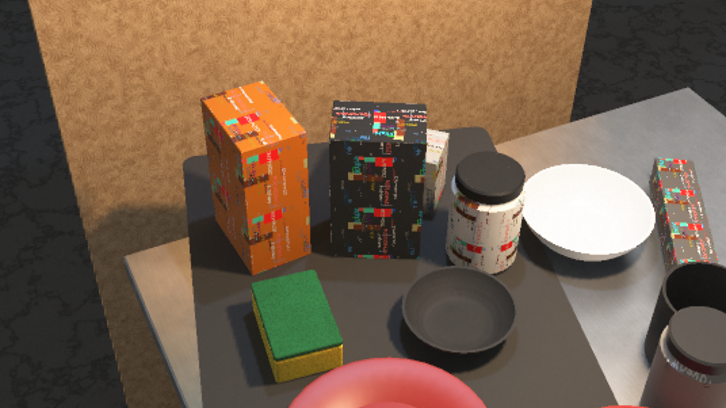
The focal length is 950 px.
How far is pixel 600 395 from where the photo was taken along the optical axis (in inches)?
34.40

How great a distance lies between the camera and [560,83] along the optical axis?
59.31 inches

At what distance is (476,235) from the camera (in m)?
0.949

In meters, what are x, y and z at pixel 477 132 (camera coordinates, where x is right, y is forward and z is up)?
(0.143, 1.177, 0.090)

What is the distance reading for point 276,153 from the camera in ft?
2.964

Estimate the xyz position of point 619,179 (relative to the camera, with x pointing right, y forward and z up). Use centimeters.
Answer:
(28.9, 104.8, 2.7)

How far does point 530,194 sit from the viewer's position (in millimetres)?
1039

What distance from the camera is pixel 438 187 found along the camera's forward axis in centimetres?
105.2

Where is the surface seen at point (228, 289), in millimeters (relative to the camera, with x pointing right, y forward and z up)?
(-136, 974, -86)

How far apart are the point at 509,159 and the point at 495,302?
146 mm

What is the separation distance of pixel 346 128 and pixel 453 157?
0.827ft

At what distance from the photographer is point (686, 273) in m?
0.894

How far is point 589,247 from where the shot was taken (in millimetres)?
1017

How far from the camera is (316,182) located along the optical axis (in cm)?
110.1
